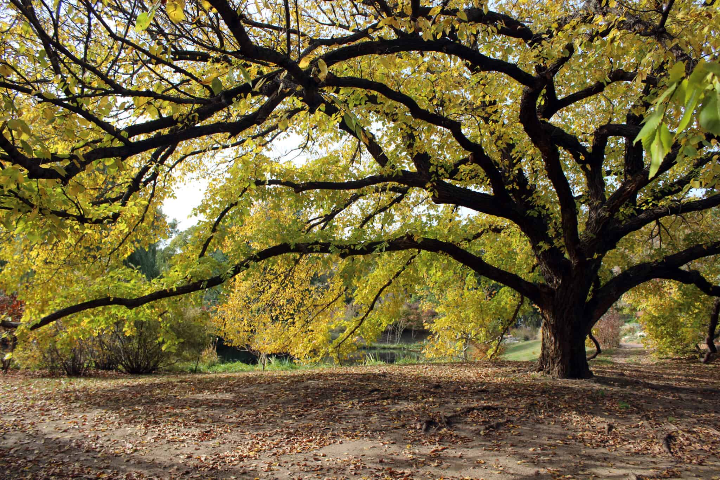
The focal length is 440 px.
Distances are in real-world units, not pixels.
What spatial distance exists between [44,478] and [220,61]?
4.89m

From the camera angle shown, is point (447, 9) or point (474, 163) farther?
point (474, 163)

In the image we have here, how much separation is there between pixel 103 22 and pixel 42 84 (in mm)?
2437

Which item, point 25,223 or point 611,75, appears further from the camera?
point 611,75

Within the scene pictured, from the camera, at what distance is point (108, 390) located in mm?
7391

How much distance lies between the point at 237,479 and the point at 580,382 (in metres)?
5.61

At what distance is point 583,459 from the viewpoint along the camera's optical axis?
398 cm

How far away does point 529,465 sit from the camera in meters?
3.81

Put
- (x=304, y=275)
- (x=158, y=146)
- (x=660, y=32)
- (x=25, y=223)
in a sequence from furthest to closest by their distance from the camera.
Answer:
(x=304, y=275), (x=660, y=32), (x=158, y=146), (x=25, y=223)

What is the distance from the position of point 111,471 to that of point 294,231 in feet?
13.5

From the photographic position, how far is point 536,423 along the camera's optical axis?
16.3ft

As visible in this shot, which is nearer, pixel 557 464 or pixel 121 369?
pixel 557 464

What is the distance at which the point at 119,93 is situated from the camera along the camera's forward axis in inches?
143

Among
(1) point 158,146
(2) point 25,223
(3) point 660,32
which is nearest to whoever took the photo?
(2) point 25,223

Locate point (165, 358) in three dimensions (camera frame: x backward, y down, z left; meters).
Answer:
(-11.59, 3.14, 5.14)

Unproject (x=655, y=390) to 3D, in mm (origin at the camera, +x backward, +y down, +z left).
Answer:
(-6844, 2340, -4600)

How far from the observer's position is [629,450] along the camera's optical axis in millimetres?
4250

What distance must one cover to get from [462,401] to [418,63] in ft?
14.3

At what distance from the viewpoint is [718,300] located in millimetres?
11195

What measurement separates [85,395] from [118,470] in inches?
151

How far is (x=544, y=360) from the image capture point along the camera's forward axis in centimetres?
771

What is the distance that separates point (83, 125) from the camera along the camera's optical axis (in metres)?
2.84

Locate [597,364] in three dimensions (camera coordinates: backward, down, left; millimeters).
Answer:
(-11023, 3124, -5953)
